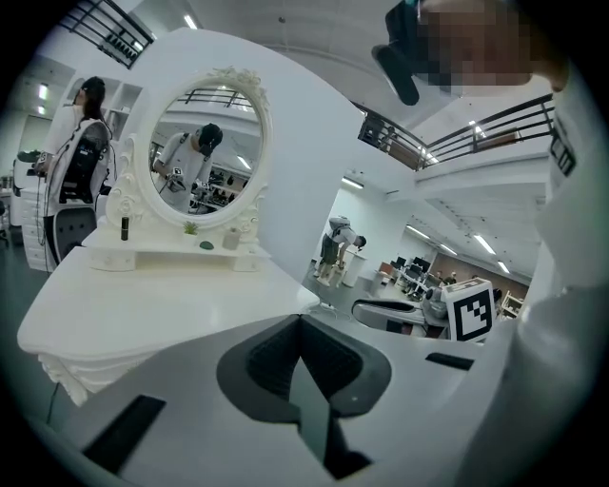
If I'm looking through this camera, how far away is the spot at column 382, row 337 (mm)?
I'd say 67 millimetres.
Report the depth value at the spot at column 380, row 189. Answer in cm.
348.5 centimetres or so.
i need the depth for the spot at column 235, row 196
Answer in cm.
It's roughly 60.9 centimetres from the lens.
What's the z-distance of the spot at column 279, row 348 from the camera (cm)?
Looks like 7.8 centimetres.
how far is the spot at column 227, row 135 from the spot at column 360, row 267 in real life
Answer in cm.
I'd say 324.3 centimetres.
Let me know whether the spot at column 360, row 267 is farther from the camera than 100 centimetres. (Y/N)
Y
